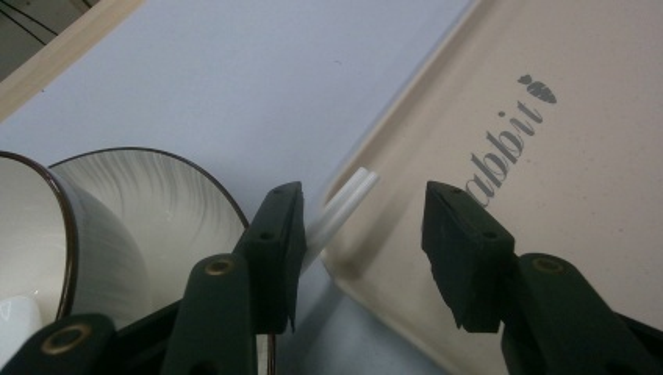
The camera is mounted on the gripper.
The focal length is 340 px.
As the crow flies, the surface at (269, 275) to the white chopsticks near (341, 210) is 3.3 centimetres.
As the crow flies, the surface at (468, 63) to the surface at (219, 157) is 13.7 centimetres.
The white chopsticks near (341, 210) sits 9.9 centimetres from the camera.
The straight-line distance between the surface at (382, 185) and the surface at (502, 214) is 5.0 centimetres.
